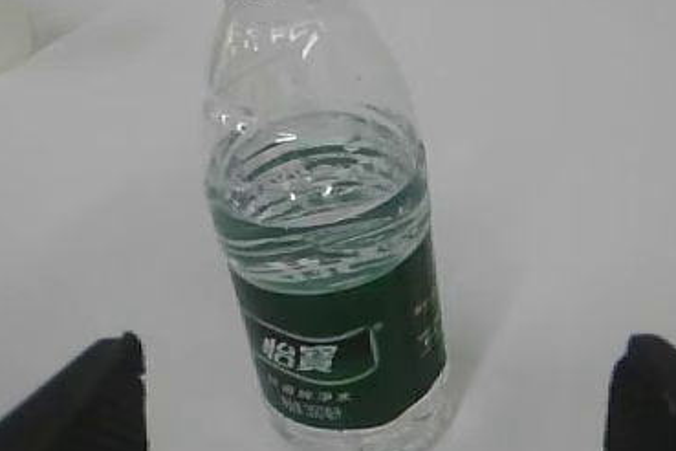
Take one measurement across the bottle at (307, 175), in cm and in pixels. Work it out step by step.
True span ~ 5.6 cm
Edges: (205, 186), (423, 163)
Apparent span = sqrt((423 - 205)**2 + (186 - 163)**2) = 219 px
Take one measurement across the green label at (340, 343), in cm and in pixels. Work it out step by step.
True span ~ 5.4 cm
Edges: (255, 361), (440, 324)
Apparent span = sqrt((440 - 255)**2 + (361 - 324)**2) = 189 px
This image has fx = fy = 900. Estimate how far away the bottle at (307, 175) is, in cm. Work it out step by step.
Depth = focal length * true span / apparent span = 900 * 5.6 / 219 = 23.0 cm
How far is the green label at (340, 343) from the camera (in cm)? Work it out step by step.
Depth = focal length * true span / apparent span = 900 * 5.4 / 189 = 25.7 cm
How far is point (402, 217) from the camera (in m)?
0.227
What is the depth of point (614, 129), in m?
0.408
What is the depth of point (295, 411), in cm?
26.0
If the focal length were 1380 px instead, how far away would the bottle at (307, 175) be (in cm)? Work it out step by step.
Depth = focal length * true span / apparent span = 1380 * 5.6 / 219 = 35.3 cm
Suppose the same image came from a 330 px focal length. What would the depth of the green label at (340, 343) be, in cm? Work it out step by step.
Depth = focal length * true span / apparent span = 330 * 5.4 / 189 = 9.4 cm
